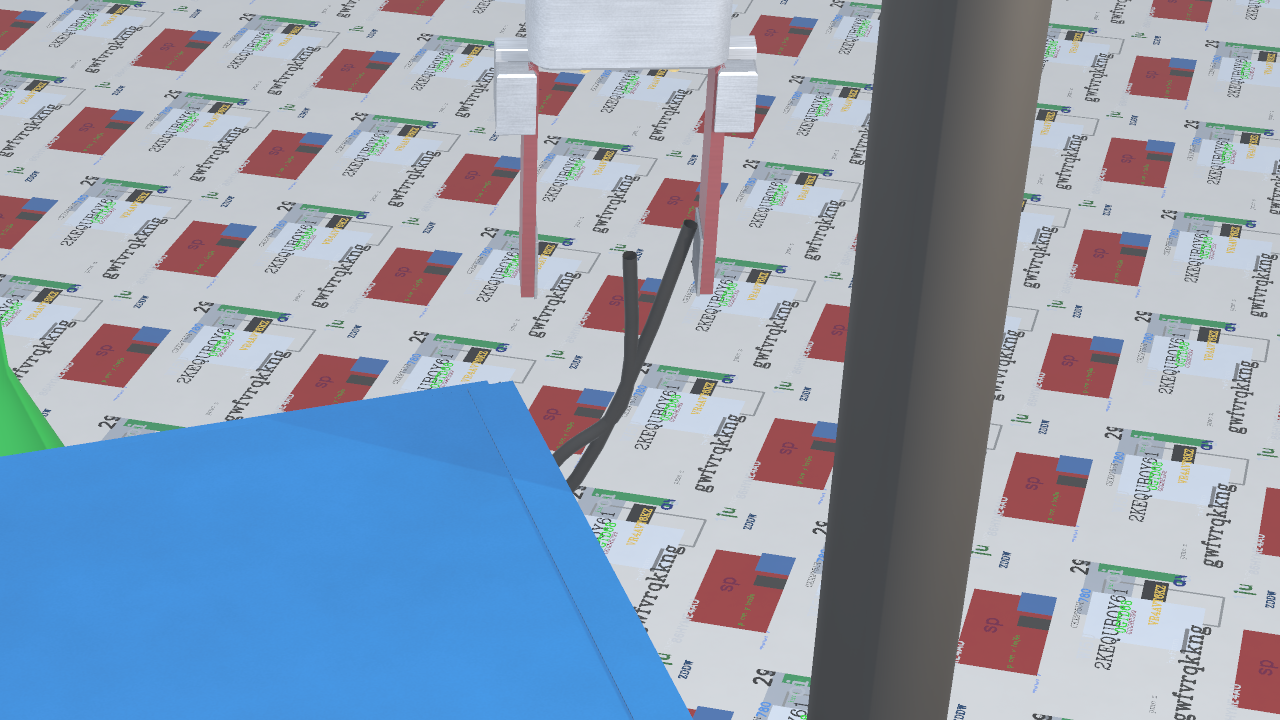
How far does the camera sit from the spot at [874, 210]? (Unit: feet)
~2.7 ft

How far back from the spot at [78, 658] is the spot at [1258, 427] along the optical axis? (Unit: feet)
~8.2 ft

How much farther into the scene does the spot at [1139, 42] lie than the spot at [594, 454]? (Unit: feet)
~9.8 ft

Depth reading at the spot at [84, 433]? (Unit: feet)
~10.9 ft

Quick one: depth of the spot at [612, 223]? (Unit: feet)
~12.4 ft

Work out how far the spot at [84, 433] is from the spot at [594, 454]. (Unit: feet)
~7.1 ft

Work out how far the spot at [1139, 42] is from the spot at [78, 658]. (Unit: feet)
~11.7 ft

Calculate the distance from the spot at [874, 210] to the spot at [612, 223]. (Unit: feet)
~9.7 ft

